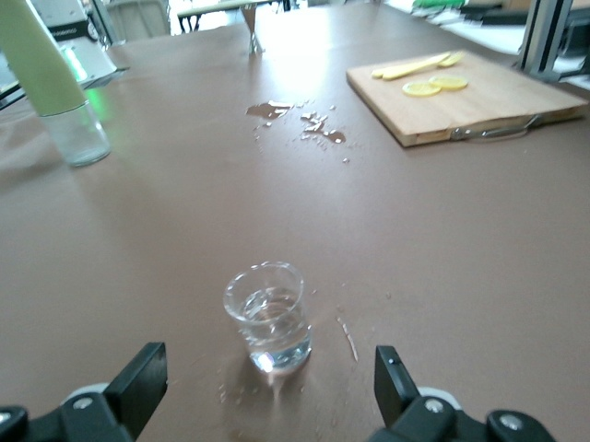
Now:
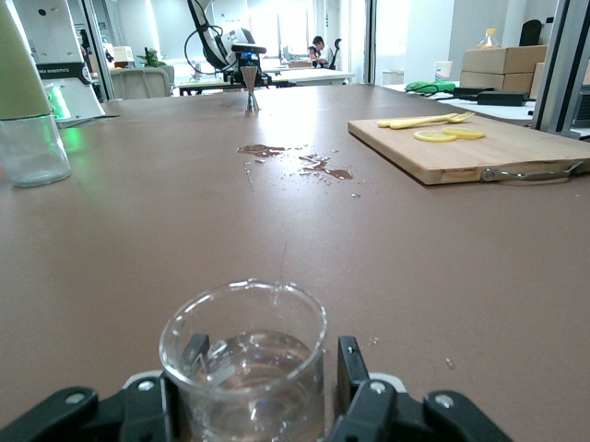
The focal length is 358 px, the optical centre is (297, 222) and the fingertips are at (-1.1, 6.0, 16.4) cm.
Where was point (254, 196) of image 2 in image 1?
[264, 166]
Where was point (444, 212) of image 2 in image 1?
[415, 176]
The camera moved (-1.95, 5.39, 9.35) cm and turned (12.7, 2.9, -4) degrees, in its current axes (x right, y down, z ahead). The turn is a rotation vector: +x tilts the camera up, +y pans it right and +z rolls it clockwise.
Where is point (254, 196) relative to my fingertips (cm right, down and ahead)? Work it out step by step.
Match in image 1: (264, 166)
Lens distortion: small
Without the rotation = (264, 166) rotated by (-12.7, -2.9, 4) degrees = (247, 243)
Shift in y = 243 - 196 = 47 px
Pixels from centre = 243 - 222 = 21 px
Depth = (focal length * move down - pixels from centre * move ahead) / shift = (358 * 5.39 - 21 * 9.35) / 47 = (1929.62 - 196.35) / 47 = 1733.27 / 47 = 36.9 cm
Right of the camera = (x - centre x) * depth / focal length = (254 - 297) * 36.9 / 358 = -4.4 cm
Down from the camera = (y - centre y) * depth / focal length = (196 - 222) * 36.9 / 358 = -2.7 cm
From the fingertips = (right, down, depth) - fingertips = (-4.4, -2.7, 36.9) - (-1.1, 6.0, 16.4) = (-3.3, -8.7, 20.5) cm
Would closing now pinch that exact spot? no
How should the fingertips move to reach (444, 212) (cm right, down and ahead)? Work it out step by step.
Match in image 1: (415, 176)
Lens distortion: small
Without the rotation = (415, 176) rotated by (-12.7, -2.9, 4) degrees = (395, 263)
Shift in y = 263 - 212 = 51 px
Pixels from centre = 263 - 222 = 41 px
Depth = (focal length * move down - pixels from centre * move ahead) / shift = (358 * 5.39 - 41 * 9.35) / 51 = (1929.62 - 383.35) / 51 = 1546.27 / 51 = 30.3 cm
Right of the camera = (x - centre x) * depth / focal length = (444 - 297) * 30.3 / 358 = 12.4 cm
Down from the camera = (y - centre y) * depth / focal length = (212 - 222) * 30.3 / 358 = -0.8 cm
From the fingertips = (right, down, depth) - fingertips = (12.4, -0.8, 30.3) - (-1.1, 6.0, 16.4) = (13.5, -6.8, 13.9) cm
Would closing now pinch that exact spot? no
